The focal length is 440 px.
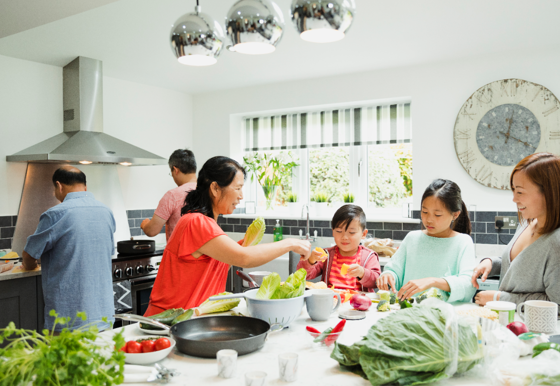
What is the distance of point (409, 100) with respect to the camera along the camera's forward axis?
4.23m

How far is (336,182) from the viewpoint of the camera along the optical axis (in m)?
4.83

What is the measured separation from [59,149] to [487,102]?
361cm

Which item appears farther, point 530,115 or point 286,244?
point 530,115

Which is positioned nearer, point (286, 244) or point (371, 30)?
point (286, 244)

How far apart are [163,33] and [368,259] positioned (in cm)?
218

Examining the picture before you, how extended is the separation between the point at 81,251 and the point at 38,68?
2059mm

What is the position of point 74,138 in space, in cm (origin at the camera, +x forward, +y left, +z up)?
(388, 180, 48)

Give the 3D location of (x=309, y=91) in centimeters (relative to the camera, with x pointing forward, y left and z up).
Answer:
(464, -31, 107)

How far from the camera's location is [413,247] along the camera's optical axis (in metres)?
2.34

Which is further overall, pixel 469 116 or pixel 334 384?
pixel 469 116

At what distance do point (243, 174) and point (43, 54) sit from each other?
8.72 ft

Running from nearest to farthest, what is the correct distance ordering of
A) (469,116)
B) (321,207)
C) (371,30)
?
(371,30), (469,116), (321,207)

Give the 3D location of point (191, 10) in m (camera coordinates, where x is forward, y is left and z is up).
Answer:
(2.81, 0.56, 1.16)

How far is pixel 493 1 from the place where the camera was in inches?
106

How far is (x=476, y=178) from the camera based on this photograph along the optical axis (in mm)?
3816

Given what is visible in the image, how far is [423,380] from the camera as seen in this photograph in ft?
3.44

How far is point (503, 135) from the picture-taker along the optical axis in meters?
3.72

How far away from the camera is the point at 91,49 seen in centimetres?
365

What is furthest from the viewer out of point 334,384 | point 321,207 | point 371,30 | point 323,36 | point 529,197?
point 321,207

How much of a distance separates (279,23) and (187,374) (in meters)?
1.06

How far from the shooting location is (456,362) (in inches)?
41.6

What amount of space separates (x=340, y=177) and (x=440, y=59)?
1.56 meters
